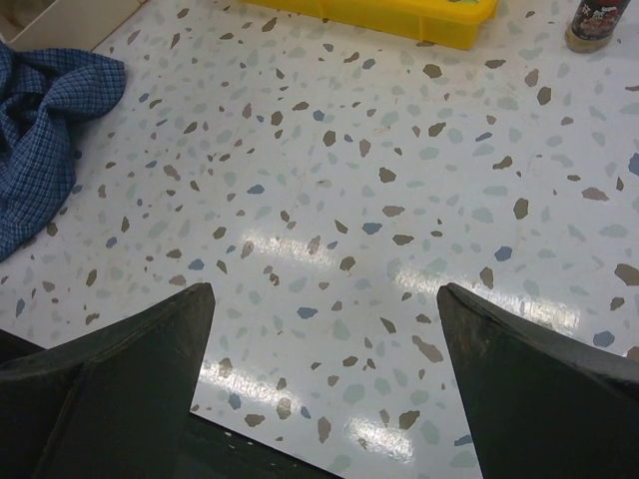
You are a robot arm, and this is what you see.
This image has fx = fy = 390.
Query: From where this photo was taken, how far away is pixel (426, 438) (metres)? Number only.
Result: 0.322
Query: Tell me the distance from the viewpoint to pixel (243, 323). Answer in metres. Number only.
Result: 0.388
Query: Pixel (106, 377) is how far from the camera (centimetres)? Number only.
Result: 8.0
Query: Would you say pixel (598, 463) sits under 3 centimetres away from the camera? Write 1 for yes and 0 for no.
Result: 0
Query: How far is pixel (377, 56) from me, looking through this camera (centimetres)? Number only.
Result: 43.5
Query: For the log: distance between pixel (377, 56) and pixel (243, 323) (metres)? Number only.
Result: 0.324
